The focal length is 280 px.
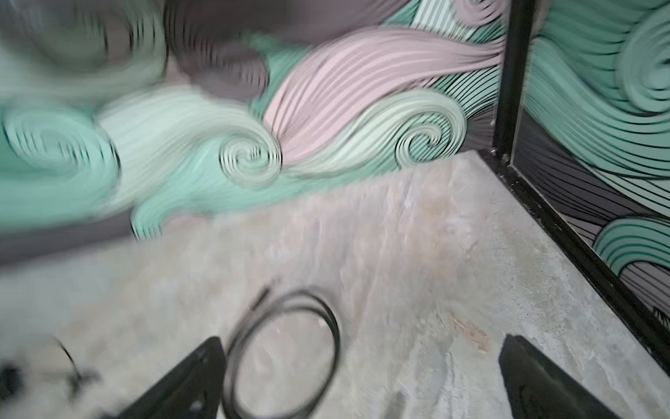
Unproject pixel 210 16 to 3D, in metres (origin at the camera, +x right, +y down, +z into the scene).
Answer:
(-0.175, -0.256, 0.403)

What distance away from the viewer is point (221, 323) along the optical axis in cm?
40.4

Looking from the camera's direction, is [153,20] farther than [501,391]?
Yes

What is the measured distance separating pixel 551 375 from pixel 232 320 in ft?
1.294

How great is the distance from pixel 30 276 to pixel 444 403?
2.502ft

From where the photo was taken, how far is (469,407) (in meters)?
0.262

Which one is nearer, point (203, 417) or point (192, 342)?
point (203, 417)

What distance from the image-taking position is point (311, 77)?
459mm

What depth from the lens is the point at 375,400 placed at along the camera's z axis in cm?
29.0

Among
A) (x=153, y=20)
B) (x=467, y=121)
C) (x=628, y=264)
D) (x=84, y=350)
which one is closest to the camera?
(x=628, y=264)

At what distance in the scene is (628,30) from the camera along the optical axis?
10.11 inches

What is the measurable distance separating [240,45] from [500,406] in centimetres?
52.4

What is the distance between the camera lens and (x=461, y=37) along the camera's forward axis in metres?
0.424

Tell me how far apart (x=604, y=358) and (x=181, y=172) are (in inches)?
25.56

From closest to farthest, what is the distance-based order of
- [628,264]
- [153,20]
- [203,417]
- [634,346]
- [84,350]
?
[203,417] → [634,346] → [628,264] → [153,20] → [84,350]

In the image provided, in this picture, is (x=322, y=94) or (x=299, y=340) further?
(x=322, y=94)

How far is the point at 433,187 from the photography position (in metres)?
0.469

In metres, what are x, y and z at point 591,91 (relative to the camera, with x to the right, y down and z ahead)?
(0.325, -0.140, 0.319)

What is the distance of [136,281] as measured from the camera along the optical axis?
513mm

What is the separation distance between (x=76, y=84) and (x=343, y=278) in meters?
0.483

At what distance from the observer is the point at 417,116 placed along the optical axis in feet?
1.660

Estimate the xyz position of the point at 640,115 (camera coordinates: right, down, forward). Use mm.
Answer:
(331, -95, 269)

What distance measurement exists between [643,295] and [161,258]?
71.6 cm
